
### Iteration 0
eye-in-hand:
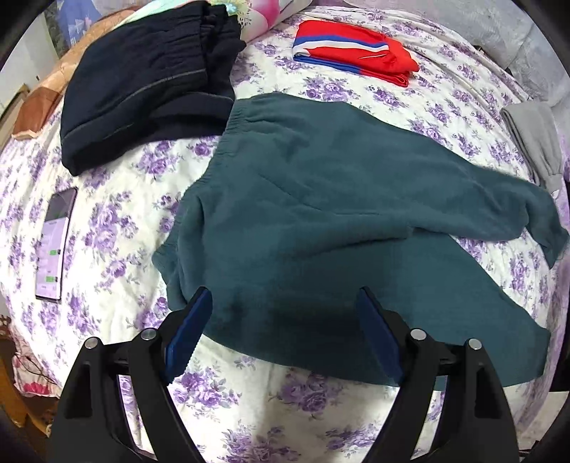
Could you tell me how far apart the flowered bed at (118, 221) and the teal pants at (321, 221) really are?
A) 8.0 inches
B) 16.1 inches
A
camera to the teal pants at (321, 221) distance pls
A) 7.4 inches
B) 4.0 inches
A
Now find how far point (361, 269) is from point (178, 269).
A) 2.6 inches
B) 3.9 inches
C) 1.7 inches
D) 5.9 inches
D
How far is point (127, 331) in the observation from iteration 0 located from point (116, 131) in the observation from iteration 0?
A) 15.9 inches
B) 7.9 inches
B

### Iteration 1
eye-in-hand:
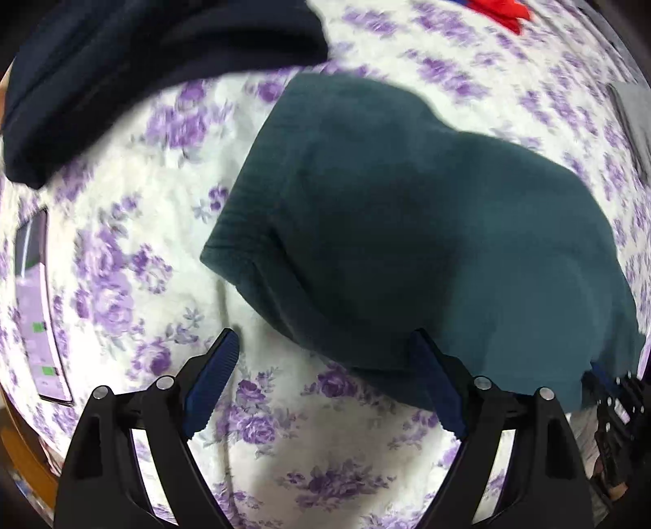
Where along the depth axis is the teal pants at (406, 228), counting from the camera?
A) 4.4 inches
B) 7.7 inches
A

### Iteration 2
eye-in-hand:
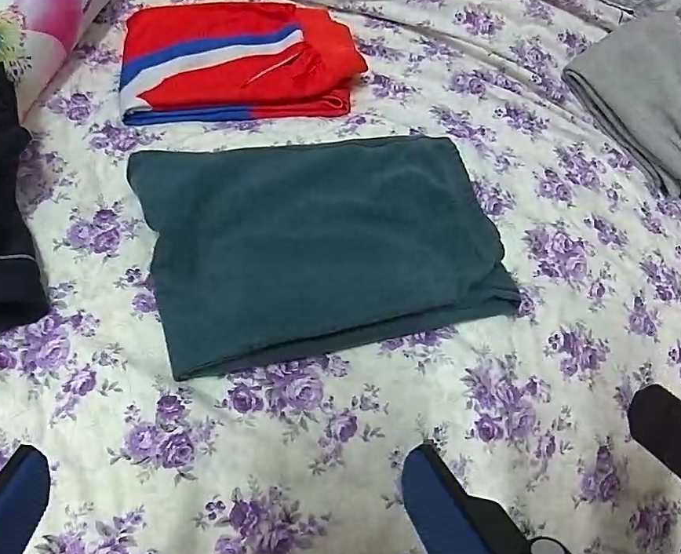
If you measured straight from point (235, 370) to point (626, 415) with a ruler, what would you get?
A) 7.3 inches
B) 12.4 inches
B
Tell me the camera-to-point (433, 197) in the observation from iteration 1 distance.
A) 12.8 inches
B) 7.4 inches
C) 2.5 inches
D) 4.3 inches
D
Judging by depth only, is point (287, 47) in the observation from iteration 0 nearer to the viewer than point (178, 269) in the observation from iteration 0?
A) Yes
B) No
B
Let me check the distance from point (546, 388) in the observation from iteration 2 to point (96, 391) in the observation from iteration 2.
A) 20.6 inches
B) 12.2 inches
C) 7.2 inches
B
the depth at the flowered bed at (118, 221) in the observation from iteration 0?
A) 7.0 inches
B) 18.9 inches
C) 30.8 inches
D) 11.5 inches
A
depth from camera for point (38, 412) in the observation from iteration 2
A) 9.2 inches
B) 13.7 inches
A
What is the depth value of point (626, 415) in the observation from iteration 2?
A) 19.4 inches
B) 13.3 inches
B
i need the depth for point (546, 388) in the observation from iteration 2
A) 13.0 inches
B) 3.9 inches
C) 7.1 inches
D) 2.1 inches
A
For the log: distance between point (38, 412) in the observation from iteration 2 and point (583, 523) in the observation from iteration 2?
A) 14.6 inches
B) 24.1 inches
A
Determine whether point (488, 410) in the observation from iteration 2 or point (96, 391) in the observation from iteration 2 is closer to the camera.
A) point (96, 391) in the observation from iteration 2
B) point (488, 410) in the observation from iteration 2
A
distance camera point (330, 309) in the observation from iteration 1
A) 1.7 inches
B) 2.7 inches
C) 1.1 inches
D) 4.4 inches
D
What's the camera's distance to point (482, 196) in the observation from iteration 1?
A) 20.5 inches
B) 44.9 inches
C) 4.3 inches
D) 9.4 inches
C
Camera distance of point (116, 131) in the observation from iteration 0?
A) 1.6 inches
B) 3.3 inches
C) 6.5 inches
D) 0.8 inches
C
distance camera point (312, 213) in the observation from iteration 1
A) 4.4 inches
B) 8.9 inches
A
